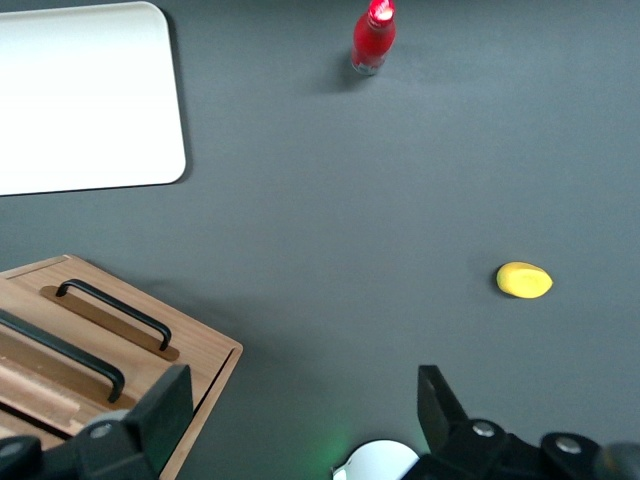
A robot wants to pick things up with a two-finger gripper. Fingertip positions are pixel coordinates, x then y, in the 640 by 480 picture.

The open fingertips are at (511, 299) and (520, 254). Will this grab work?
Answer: Yes

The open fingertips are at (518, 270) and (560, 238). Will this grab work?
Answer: No

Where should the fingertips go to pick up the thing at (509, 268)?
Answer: [[516, 297], [523, 256]]

